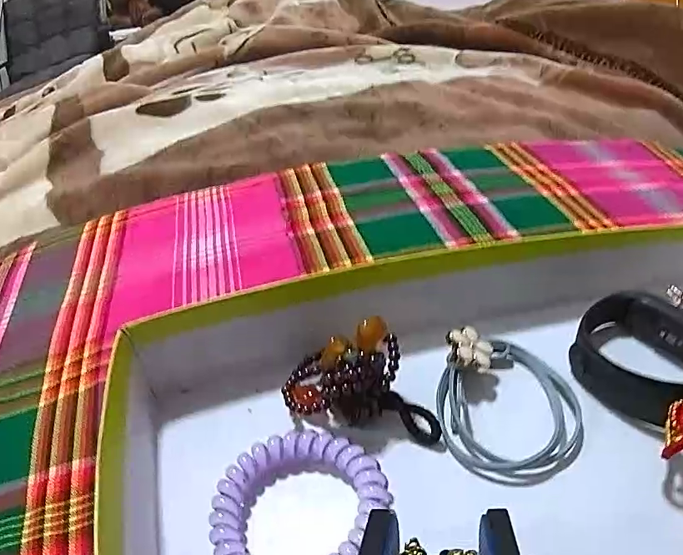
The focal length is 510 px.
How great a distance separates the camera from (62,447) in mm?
162

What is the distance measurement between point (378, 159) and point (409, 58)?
59.7 cm

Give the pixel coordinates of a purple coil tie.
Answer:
[298, 531]

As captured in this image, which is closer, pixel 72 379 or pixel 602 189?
pixel 72 379

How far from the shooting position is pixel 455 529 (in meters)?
0.12

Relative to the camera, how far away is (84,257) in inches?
10.63

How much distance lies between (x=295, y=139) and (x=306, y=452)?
43.9cm

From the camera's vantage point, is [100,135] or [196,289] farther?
[100,135]

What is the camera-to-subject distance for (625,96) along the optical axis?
655mm

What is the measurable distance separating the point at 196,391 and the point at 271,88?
582 millimetres

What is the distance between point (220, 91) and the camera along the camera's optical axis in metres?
0.68

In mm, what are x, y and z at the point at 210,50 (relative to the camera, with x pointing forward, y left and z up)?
(936, 274, 460)

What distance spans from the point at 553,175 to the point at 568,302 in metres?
0.14

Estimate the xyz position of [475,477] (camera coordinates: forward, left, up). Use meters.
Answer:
(0.138, -0.039, -0.058)

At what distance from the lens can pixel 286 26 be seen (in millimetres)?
955

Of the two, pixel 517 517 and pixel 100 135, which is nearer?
pixel 517 517

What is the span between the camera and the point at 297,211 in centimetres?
27.8

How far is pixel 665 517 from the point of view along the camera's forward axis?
4.60 inches
